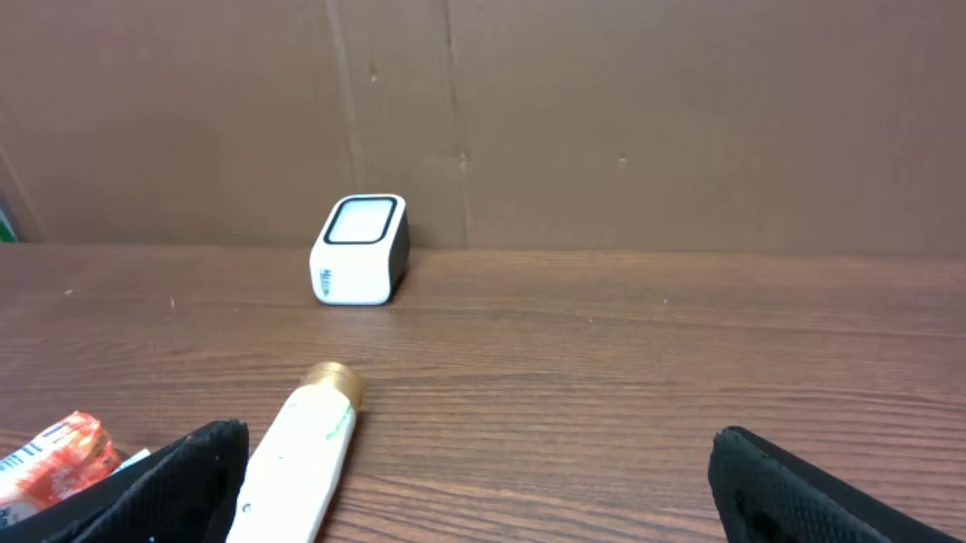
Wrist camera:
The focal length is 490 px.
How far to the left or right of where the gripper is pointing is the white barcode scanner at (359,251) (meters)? That's 0.129 m to the left.
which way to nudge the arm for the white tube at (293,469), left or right Left for the white tube at (293,469).
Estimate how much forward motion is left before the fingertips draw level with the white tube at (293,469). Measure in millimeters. Still 142 mm.
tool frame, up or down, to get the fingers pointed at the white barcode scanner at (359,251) Move down.
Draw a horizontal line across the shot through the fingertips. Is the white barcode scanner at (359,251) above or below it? The white barcode scanner at (359,251) appears above the fingertips in the shot.
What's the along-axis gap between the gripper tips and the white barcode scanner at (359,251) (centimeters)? 41.1 cm ahead.
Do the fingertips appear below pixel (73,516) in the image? No.
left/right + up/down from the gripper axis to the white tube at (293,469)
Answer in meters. You'd move 0.111 m to the left and 0.158 m down.
